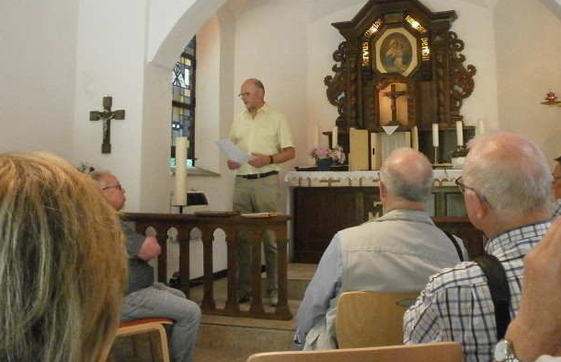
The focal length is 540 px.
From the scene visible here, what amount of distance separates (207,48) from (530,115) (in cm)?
389

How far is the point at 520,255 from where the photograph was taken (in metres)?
1.42

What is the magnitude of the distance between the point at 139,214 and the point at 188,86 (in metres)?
2.52

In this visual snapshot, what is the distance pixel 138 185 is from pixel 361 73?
4109 millimetres

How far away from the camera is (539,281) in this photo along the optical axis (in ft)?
2.89

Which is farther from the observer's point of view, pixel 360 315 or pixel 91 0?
pixel 91 0

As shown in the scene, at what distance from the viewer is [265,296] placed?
472 cm

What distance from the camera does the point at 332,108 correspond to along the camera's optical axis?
25.1 feet

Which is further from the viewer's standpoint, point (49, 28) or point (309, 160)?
point (309, 160)

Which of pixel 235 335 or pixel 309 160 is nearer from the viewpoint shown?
pixel 235 335

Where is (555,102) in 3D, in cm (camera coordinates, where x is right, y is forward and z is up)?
(280, 541, 79)

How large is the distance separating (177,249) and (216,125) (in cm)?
160

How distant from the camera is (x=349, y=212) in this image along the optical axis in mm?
6399

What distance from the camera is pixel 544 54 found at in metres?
6.08

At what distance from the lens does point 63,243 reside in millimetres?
644

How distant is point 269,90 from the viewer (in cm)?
693

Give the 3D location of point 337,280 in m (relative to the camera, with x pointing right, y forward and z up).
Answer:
(0.21, 1.99, -0.36)

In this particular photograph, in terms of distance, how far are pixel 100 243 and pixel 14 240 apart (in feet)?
0.34

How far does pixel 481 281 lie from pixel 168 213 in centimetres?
347

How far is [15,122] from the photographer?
3.95m

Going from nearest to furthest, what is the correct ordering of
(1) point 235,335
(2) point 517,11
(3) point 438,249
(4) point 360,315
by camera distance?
(4) point 360,315 < (3) point 438,249 < (1) point 235,335 < (2) point 517,11

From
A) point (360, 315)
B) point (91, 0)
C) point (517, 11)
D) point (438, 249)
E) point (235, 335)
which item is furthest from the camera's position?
point (517, 11)

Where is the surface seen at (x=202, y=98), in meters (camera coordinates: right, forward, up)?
(-0.90, 6.32, 0.96)
